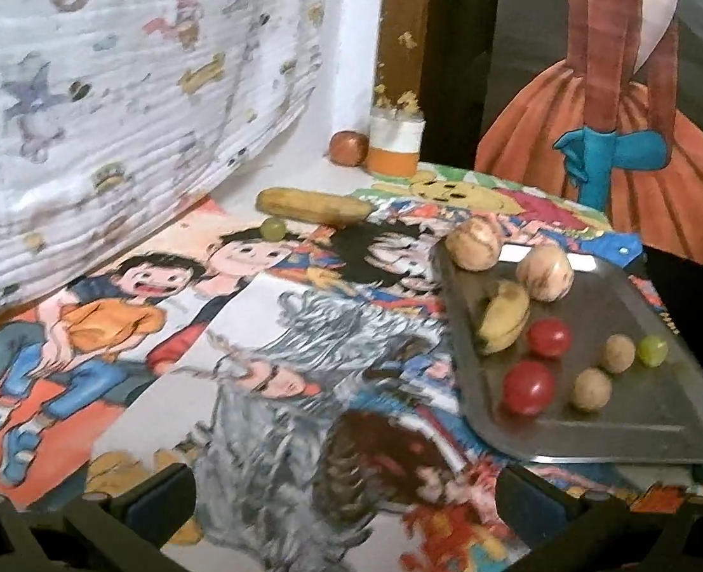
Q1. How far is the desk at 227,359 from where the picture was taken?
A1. Approximately 27.2 centimetres.

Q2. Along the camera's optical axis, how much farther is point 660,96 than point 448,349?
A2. About 46.4 centimetres.

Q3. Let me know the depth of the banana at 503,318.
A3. 30.4 centimetres or so.

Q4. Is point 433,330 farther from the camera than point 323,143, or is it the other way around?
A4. Point 323,143 is the farther one.

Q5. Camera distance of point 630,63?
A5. Close to 76.3 centimetres.

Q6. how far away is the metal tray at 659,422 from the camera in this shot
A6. It's 25.2 centimetres away.

